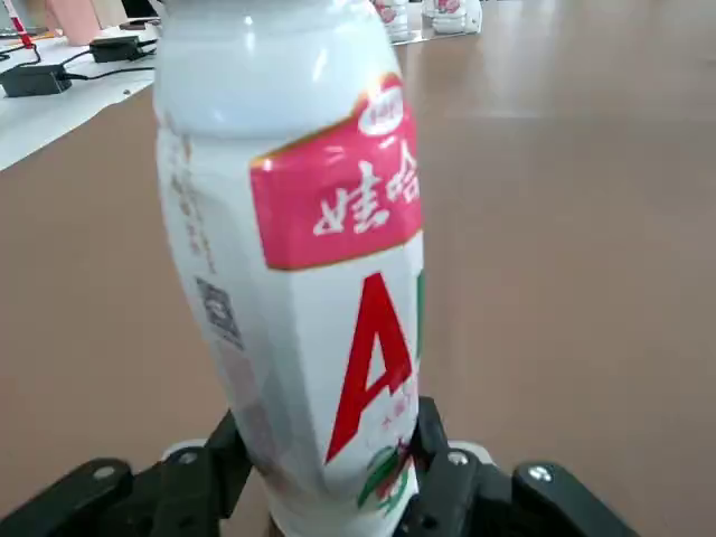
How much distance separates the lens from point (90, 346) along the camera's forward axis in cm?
25.1

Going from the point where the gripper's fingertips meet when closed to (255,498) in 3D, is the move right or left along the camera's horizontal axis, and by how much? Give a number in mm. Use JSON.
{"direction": "left", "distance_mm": 35}

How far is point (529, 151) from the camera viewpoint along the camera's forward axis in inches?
16.12

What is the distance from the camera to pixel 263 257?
0.235 feet

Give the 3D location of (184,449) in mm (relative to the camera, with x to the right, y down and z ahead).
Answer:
(-44, 44, 108)

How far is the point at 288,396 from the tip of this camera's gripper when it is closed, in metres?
0.071

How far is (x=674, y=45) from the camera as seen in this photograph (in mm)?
653

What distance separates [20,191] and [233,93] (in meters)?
0.463

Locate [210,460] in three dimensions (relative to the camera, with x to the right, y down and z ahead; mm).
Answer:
(-36, 45, 105)

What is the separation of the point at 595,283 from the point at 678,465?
11.5 cm

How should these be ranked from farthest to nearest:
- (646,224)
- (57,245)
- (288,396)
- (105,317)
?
1. (57,245)
2. (646,224)
3. (105,317)
4. (288,396)

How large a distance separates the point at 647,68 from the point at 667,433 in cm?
57.8

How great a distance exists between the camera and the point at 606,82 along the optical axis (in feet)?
1.800

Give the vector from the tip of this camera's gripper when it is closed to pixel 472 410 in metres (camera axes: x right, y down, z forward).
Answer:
(0.062, 0.014, 0.049)

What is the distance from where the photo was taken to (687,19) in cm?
76.5

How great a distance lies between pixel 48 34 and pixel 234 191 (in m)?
1.354

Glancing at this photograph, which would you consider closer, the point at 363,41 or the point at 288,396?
the point at 363,41

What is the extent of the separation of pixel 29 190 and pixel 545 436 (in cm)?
47.8

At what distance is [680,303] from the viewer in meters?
0.249

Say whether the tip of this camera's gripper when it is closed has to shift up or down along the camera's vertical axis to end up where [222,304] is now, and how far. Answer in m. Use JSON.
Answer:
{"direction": "up", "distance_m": 0.045}

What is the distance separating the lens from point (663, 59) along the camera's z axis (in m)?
0.604

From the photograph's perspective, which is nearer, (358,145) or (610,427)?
(358,145)

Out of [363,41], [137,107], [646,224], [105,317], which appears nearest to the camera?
[363,41]

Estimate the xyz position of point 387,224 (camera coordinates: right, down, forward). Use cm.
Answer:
(0.5, -0.9, 7.6)

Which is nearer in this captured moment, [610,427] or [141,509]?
[141,509]

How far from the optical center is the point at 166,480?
97 millimetres

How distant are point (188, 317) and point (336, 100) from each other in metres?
0.230
